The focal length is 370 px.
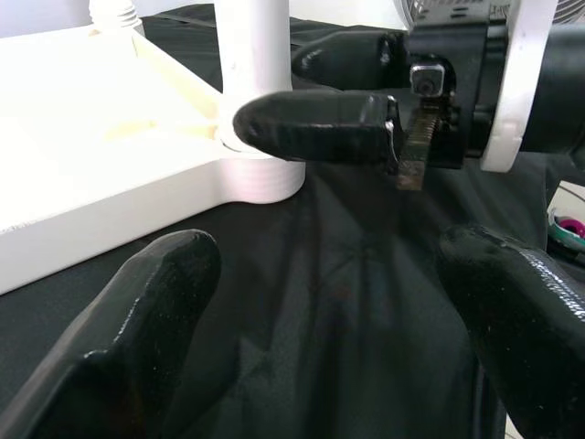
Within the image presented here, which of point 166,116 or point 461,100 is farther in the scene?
point 166,116

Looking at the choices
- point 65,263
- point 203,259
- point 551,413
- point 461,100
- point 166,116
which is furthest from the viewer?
point 166,116

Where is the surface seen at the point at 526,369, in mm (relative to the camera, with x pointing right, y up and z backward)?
(41, -27, -66)

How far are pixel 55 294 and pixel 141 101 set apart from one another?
18.6 centimetres

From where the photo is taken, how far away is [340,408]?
0.421 feet

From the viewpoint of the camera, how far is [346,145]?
0.417 feet

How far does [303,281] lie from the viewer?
0.552 feet

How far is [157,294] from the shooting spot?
6.8 centimetres

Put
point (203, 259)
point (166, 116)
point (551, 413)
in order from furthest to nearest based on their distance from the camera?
point (166, 116) → point (203, 259) → point (551, 413)

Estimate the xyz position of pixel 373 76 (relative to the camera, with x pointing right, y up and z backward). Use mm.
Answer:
(38, 70, -184)

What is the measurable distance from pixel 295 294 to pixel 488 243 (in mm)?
97

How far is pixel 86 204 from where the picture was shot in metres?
0.160

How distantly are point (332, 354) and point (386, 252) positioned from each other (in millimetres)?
60

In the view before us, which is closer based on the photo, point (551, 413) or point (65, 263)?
point (551, 413)

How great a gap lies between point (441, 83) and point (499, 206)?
116 millimetres

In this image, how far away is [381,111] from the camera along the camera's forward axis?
0.125m

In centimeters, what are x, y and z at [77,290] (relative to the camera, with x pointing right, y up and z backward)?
(-9.5, -3.1, -16.2)

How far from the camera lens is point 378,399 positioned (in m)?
0.130

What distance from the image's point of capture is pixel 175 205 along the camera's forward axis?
0.615 feet

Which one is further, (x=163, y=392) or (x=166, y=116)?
(x=166, y=116)

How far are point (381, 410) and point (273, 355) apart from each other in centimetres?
4.3

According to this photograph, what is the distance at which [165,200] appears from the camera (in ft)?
0.597

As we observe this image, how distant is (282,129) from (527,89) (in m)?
0.080
